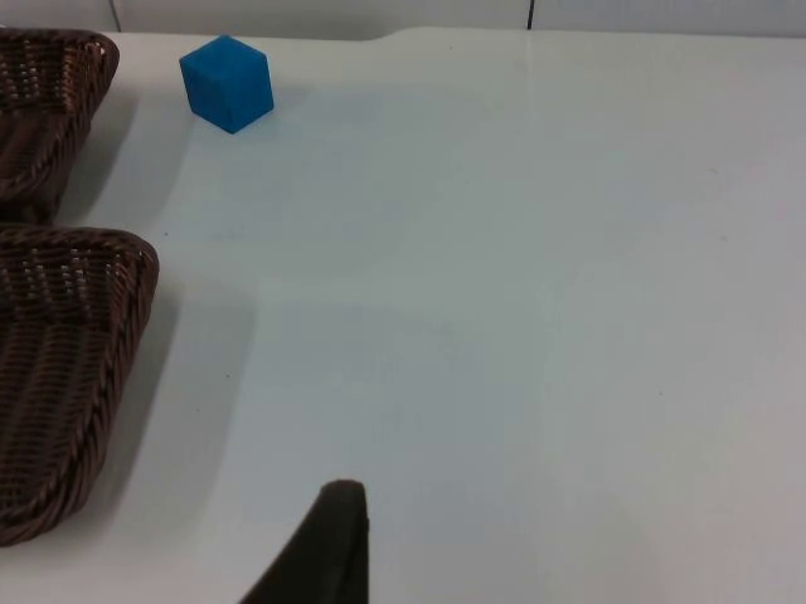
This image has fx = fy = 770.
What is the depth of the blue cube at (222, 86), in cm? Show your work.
Physical size ≈ 7.4 cm
Edge pixels: (190, 105), (267, 62)
Size in the image = √((267 − 190)² + (105 − 62)²) = 88 px
Depth = focal length × physical size ÷ size in the image = 770 × 7.4 ÷ 88 = 64.8 cm
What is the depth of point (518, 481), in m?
0.426
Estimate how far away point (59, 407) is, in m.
0.443
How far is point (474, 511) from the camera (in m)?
0.414
